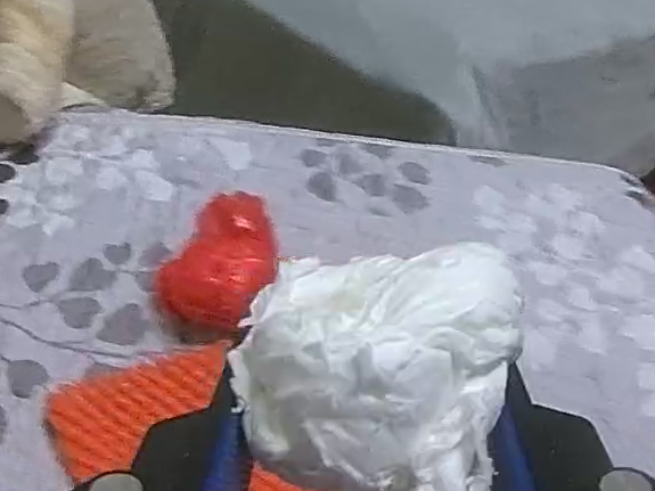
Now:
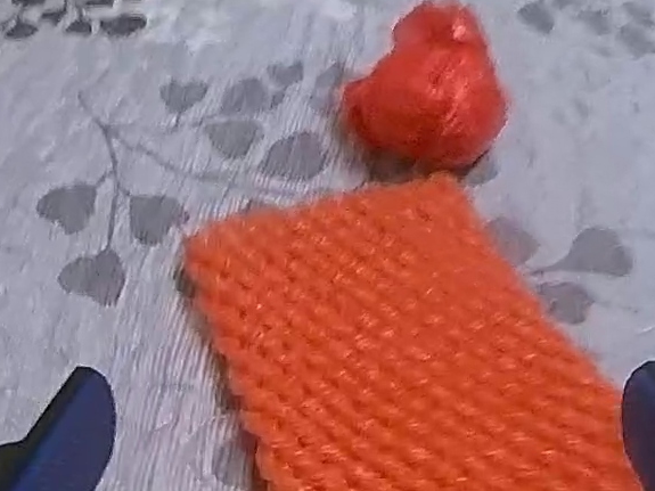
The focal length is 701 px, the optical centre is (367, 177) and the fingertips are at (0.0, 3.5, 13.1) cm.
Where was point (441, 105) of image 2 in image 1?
[223, 288]
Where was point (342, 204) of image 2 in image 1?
[154, 367]
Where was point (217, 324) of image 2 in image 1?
[72, 458]
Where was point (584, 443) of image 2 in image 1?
out of view
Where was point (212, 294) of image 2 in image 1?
[67, 437]
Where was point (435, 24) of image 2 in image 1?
[226, 215]
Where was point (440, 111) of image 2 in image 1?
[222, 293]
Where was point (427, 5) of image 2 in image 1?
[222, 196]
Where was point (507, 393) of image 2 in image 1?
out of view
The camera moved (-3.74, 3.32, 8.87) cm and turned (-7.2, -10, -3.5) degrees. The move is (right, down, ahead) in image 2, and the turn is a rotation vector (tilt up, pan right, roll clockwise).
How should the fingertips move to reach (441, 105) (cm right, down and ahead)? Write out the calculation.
In image 1: (223, 288)
Lens distortion: small
Without the rotation = (223, 288) rotated by (7.2, 10, 3.5) degrees = (345, 192)
Disparity in x = 345 - 441 = -96 px
Pixels from centre = 345 - 367 = -22 px
Depth = (focal length × move right - pixels from centre × move ahead) / disparity = (701 × (-3.74) - (-22) × 8.87) / (-96) = (-2621.74 - (-195.14)) / (-96) = -2426.6 / (-96) = 25.3 cm
Right of the camera = (x - centre x) × depth / focal length = (441 - 367) × 25.3 / 701 = 2.7 cm
Down from the camera = (y - centre y) × depth / focal length = (105 - 177) × 25.3 / 701 = -2.6 cm
Offset = (right, down, depth) - fingertips = (2.7, -2.6, 25.3) - (0.0, 3.5, 13.1) = (2.7, -6.1, 12.2) cm
Is that point where the fingertips would close? no
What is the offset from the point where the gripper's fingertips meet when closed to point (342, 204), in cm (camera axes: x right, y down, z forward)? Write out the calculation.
In image 1: (154, 367)
Lens distortion: too large to triangulate
Depth ≈ 22.2 cm
Right of the camera = (x - centre x) × depth / focal length = (342 - 367) × 22.2 / 701 = -0.8 cm
Down from the camera = (y - centre y) × depth / focal length = (204 - 177) × 22.2 / 701 = 0.9 cm
Offset = (right, down, depth) - fingertips = (-0.8, 0.9, 22.2) - (0.0, 3.5, 13.1) = (-0.8, -2.6, 9.1) cm
Is that point where the fingertips would close? no
